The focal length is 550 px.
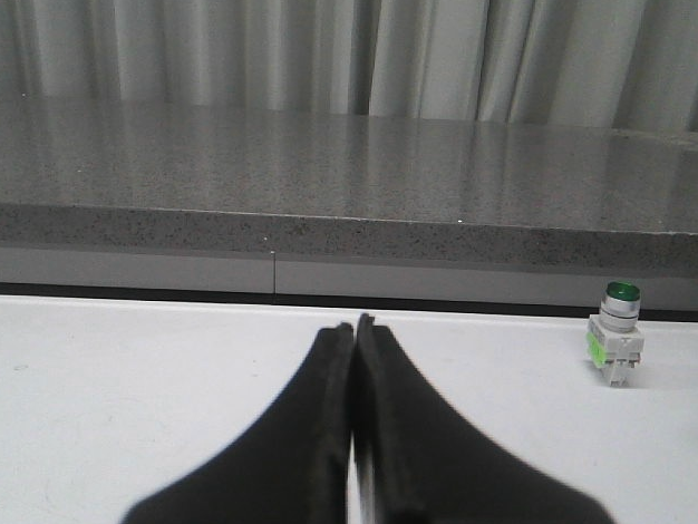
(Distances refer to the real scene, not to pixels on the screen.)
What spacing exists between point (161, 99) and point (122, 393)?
0.837m

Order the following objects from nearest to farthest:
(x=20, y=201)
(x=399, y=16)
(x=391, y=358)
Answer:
(x=391, y=358)
(x=20, y=201)
(x=399, y=16)

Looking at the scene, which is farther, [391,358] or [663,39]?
[663,39]

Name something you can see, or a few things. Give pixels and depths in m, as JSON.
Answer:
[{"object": "green-capped pushbutton", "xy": [616, 347], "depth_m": 0.432}]

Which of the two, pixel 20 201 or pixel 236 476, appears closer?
pixel 236 476

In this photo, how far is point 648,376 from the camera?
18.28 inches

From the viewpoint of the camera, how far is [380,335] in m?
0.117

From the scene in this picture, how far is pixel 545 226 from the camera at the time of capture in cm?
50.9

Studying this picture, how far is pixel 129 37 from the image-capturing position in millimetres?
1029

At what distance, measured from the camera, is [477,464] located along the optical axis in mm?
68

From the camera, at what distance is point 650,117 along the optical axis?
1.150 metres

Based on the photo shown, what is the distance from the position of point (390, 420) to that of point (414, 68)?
106.6 centimetres

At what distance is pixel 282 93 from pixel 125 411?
0.799 metres

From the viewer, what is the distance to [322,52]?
104.3 cm

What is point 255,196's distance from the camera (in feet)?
1.806

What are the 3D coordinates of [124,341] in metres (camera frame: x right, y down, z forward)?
(-0.191, 0.068, 0.474)

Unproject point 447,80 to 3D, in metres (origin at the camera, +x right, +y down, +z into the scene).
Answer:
(0.190, -0.349, 1.041)

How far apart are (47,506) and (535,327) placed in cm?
41.7
